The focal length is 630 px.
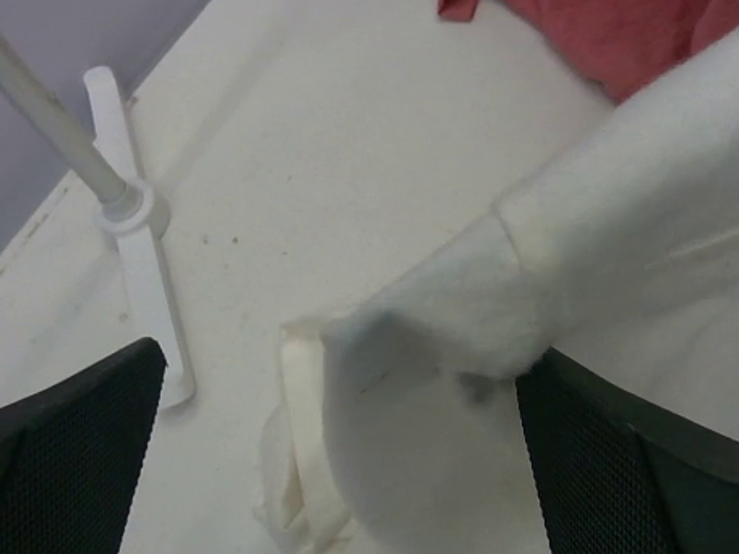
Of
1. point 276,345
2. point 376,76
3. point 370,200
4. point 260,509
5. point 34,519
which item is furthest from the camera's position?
point 376,76

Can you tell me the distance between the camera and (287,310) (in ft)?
1.562

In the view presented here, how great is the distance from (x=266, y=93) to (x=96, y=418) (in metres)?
0.512

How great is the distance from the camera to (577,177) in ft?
0.394

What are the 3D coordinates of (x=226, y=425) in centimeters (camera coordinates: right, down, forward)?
(-10.2, 10.5, 44.5)

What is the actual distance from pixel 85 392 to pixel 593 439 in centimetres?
8.8

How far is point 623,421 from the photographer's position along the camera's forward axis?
93 mm

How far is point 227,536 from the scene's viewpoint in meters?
0.409

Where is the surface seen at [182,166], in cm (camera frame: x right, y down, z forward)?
(-16.9, -10.0, 56.9)

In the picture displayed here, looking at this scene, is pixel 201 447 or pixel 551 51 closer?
pixel 201 447

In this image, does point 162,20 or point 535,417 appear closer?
point 535,417

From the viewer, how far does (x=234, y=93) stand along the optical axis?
0.596 metres

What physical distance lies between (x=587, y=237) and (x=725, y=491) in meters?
0.058

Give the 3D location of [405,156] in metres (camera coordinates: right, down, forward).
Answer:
(0.029, -0.099, 0.517)

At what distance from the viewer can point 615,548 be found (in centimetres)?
9.3

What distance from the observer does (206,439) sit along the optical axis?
44.3 cm

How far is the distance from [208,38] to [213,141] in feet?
0.463

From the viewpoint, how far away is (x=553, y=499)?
4.61 inches

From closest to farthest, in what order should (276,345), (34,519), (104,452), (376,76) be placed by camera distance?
(34,519) < (104,452) < (276,345) < (376,76)

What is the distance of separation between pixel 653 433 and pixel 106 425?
96mm

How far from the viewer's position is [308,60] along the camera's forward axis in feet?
1.948

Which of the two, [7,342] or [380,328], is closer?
[380,328]

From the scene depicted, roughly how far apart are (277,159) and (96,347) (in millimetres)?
215
